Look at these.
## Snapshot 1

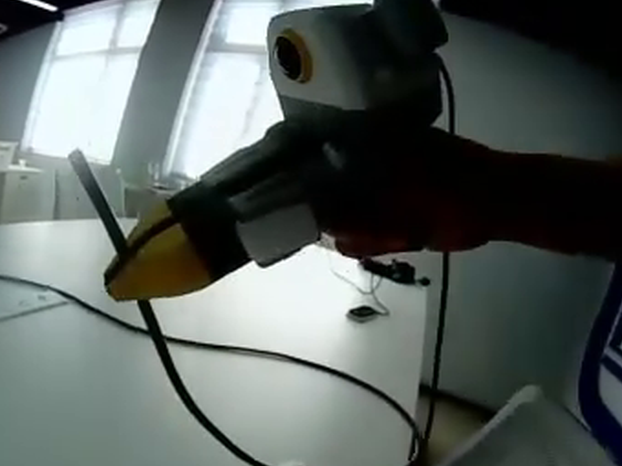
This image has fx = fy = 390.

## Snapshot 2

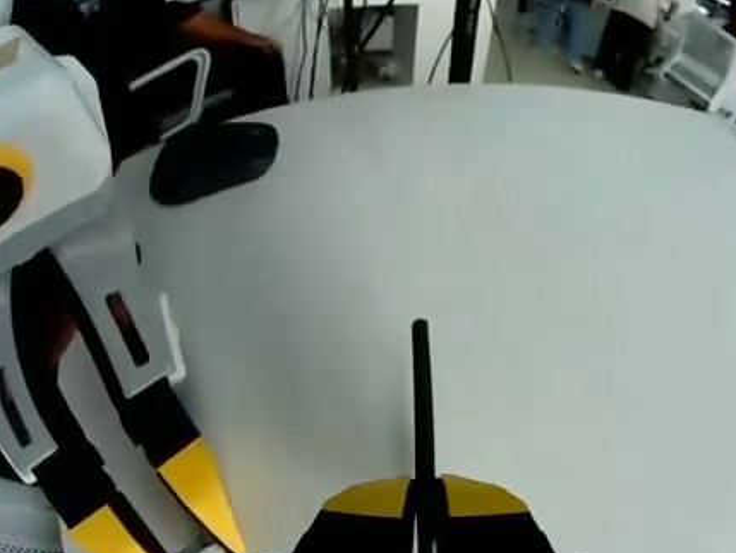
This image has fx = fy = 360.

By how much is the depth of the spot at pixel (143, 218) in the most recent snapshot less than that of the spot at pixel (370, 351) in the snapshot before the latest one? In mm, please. 504
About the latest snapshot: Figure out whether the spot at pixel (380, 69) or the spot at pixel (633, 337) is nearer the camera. spot at pixel (633, 337)
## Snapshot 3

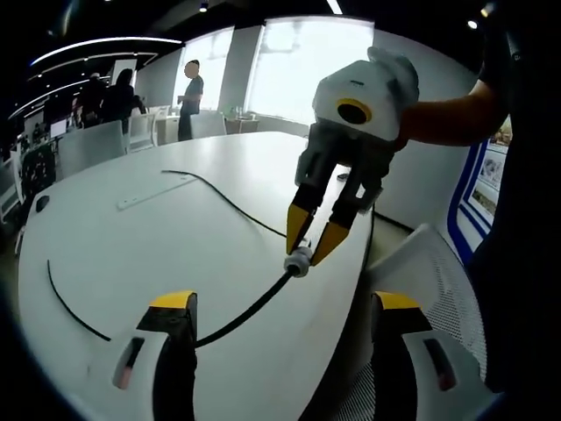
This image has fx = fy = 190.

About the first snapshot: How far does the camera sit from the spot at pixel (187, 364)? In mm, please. 479
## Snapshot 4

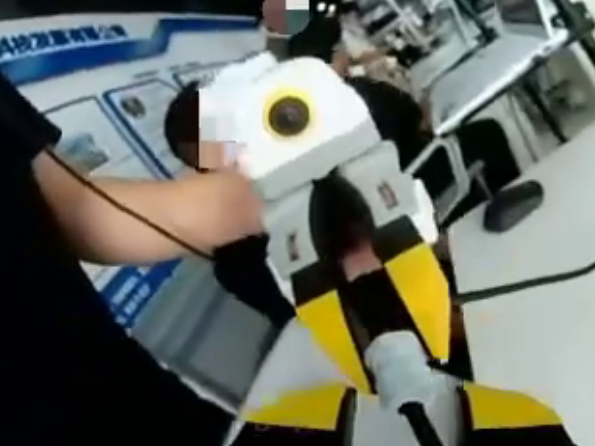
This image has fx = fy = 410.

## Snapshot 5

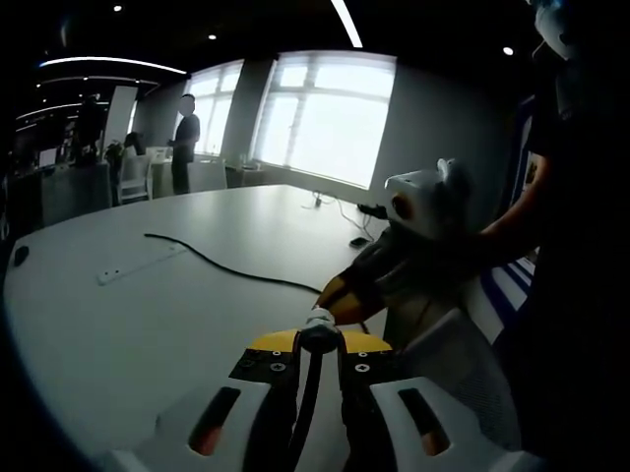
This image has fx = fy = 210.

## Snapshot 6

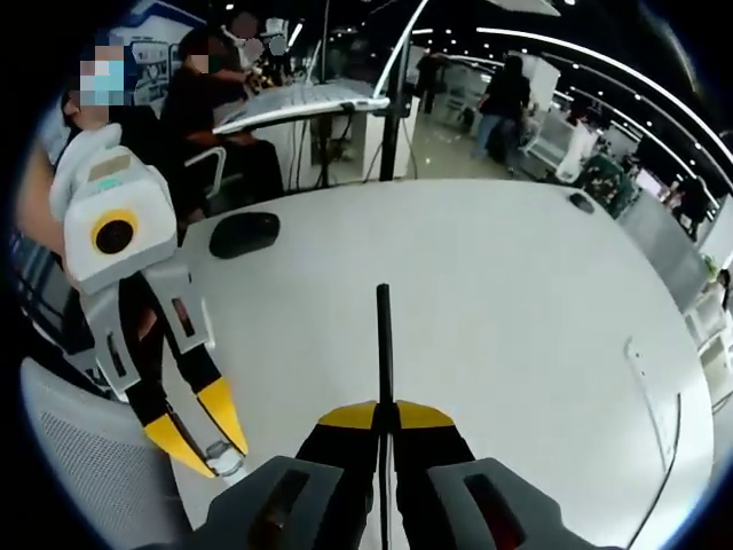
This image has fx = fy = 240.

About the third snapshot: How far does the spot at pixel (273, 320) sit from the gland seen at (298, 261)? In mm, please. 148
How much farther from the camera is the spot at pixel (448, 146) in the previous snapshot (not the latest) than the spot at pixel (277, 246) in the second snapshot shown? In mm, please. 1524
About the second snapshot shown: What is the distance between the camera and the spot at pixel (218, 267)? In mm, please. 190
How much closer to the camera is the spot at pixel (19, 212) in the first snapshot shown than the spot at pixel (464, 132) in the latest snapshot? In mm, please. 496
